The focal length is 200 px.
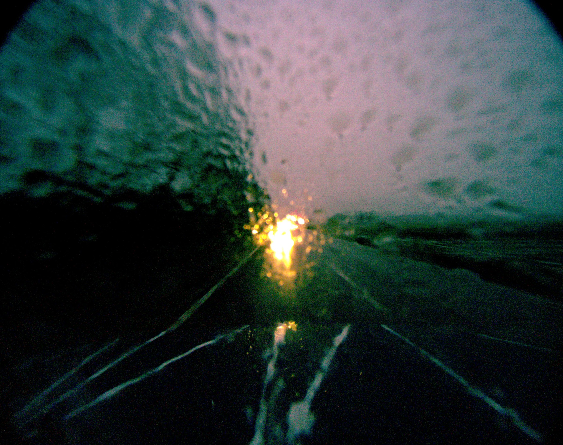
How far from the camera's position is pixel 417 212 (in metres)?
2.17

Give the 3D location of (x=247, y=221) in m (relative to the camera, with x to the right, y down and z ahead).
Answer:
(-6.97, -0.59, 39.53)

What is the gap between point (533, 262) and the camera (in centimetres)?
1244

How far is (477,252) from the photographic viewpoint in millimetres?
16858

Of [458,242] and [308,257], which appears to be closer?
[308,257]

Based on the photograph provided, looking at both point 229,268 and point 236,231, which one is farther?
point 236,231

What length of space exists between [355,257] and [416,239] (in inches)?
1079

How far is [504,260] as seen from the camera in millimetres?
13277

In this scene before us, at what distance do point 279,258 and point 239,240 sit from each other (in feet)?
42.8

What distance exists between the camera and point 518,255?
1488 centimetres

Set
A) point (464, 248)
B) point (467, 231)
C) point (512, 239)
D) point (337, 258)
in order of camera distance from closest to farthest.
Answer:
point (337, 258) → point (464, 248) → point (512, 239) → point (467, 231)

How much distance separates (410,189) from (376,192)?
341mm

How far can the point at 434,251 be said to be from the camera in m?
18.0

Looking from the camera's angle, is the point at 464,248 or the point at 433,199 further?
the point at 464,248

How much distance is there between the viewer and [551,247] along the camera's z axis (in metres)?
19.0

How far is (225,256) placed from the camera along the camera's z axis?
448 inches

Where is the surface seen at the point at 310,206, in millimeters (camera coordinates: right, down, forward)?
(371, -238, 2629)

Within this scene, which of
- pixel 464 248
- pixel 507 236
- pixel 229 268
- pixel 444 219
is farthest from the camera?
pixel 507 236

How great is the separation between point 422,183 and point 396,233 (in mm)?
50158

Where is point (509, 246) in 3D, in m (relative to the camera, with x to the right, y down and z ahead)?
(22.66, 2.22, 19.77)

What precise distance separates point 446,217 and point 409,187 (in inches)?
21.4

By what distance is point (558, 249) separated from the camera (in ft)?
59.4

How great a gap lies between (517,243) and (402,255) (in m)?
24.5
